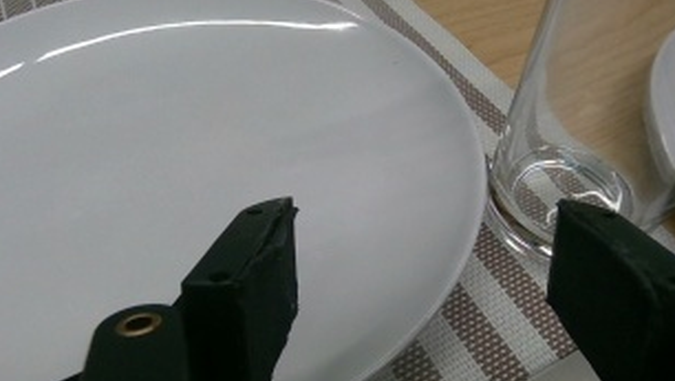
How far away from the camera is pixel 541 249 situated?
157 mm

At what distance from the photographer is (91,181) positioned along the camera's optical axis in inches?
6.64

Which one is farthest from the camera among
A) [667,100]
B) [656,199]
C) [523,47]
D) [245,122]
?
[523,47]

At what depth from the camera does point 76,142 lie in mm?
180

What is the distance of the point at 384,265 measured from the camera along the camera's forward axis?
14.5 cm

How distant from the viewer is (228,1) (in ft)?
0.739

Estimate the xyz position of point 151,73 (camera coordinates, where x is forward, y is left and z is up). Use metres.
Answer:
(0.206, 0.076, 0.048)

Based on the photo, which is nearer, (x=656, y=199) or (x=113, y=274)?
(x=656, y=199)

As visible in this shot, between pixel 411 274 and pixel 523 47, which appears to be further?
pixel 523 47

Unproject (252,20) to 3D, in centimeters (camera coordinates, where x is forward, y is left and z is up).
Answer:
(22.3, 3.8, 7.6)

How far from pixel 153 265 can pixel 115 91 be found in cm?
8.6

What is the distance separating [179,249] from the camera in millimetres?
151

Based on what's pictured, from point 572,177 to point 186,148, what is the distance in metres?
0.131

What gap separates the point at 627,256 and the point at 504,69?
17.5cm

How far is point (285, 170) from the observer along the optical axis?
17.4 cm

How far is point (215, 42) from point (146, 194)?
0.086m

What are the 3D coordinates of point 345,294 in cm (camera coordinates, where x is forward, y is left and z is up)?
(13.8, -0.3, -3.0)

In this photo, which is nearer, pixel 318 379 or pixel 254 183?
pixel 318 379

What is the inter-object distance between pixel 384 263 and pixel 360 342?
31mm

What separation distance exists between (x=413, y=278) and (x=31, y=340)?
0.102 metres

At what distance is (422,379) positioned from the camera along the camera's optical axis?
5.10 inches

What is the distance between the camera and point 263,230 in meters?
0.082

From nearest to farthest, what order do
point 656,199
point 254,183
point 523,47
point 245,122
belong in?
point 656,199 → point 254,183 → point 245,122 → point 523,47
